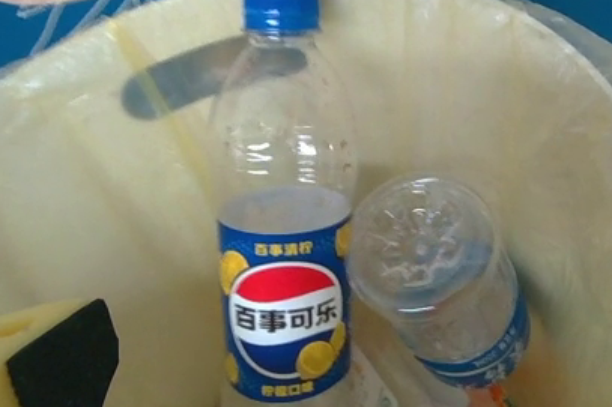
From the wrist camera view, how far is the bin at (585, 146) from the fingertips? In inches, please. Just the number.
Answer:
4.1
